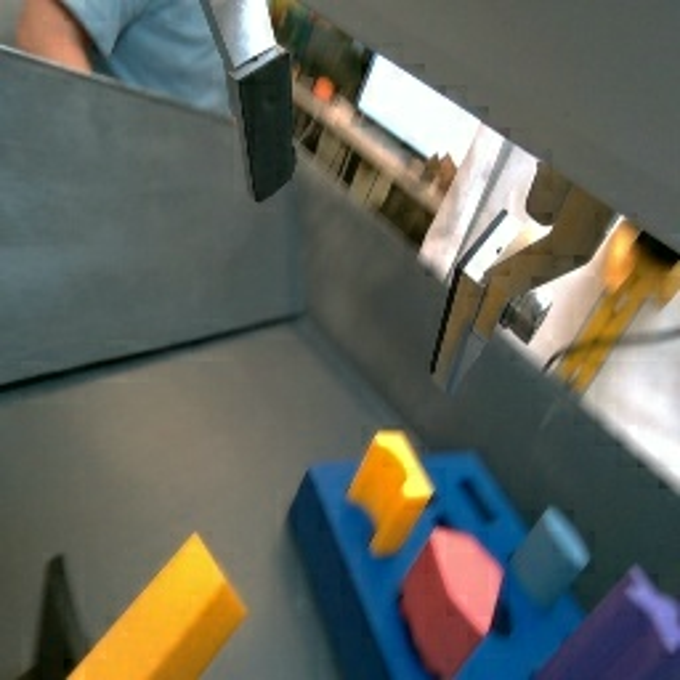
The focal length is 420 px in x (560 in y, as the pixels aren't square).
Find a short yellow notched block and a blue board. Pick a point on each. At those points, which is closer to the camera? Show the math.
Short yellow notched block: pixel (391, 482), depth: about 32.6 cm
Blue board: pixel (357, 593), depth: about 28.7 cm
Depths: 28.7 < 32.6
Closer to the camera: blue board
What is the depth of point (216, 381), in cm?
44.1
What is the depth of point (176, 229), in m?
0.455
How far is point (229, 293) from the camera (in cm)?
50.6
